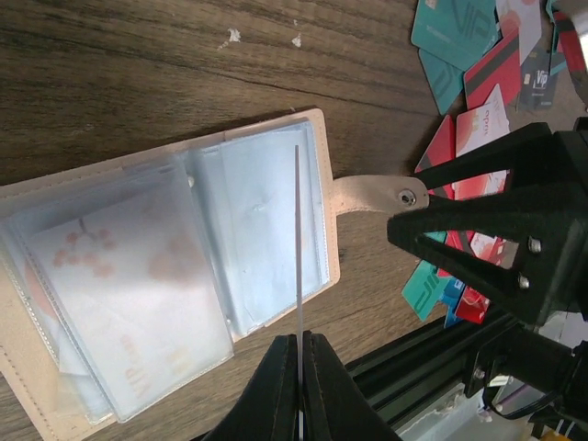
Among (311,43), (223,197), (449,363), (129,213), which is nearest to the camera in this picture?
(129,213)

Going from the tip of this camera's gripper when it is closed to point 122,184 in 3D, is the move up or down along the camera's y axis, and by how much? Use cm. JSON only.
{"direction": "up", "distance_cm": 4.8}

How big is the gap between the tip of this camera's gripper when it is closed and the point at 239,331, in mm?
90

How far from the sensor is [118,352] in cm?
13.9

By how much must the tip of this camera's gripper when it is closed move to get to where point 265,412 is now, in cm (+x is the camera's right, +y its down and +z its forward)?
(-0.6, -0.5, -3.9)

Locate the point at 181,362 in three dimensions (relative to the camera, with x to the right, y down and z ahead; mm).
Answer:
(-51, 60, 156)

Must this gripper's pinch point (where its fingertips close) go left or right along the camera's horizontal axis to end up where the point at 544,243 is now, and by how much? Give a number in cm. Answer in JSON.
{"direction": "right", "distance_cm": 9.6}

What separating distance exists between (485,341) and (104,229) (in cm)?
41.6

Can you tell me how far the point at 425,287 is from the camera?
0.987 ft

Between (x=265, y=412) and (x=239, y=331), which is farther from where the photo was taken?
(x=239, y=331)

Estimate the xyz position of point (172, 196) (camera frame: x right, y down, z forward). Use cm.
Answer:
(-4.7, -1.0, 13.5)

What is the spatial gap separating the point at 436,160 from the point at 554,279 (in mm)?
132

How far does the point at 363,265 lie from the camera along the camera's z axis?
0.241 metres

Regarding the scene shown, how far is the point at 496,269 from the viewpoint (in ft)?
0.564

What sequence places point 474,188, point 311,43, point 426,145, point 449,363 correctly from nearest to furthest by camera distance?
1. point 311,43
2. point 426,145
3. point 474,188
4. point 449,363

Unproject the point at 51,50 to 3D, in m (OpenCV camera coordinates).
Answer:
(-0.078, -0.055, 0.112)

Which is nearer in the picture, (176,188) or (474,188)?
(176,188)

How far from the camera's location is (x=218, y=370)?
0.612ft

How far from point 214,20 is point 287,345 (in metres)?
0.127

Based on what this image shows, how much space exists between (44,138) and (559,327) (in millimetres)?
793

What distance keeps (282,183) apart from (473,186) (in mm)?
198

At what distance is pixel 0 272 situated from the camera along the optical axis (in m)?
0.118

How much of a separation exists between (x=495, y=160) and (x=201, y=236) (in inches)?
5.90

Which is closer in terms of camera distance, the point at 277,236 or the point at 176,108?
the point at 176,108

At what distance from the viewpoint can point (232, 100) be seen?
0.154 metres

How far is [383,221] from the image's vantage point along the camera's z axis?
24.3 centimetres

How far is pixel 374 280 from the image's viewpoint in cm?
25.4
